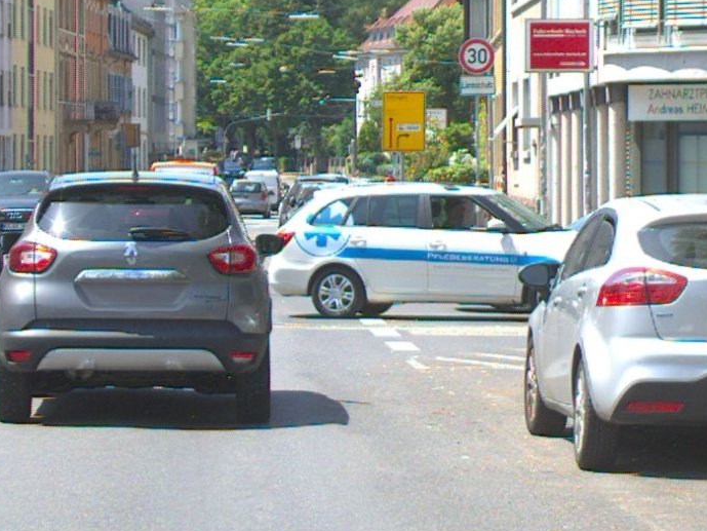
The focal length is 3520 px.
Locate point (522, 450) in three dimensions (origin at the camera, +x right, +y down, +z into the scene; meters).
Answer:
(0.98, 1.06, 20.37)

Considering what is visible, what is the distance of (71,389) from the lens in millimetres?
21829

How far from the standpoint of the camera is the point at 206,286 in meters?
21.3

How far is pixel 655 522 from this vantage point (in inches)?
636

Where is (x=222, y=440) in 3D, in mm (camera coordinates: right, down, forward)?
(-778, 1029, 20891)

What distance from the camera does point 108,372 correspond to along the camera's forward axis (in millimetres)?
21189

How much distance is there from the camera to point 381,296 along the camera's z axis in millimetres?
39237

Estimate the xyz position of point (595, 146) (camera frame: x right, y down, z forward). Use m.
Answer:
(4.17, -2.03, 60.79)

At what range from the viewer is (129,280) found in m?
21.2

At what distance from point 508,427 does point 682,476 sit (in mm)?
3713

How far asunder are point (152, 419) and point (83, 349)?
1384 mm

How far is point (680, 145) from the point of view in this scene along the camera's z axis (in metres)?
51.2

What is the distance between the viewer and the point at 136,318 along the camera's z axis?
21239mm

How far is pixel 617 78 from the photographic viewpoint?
53.4 meters
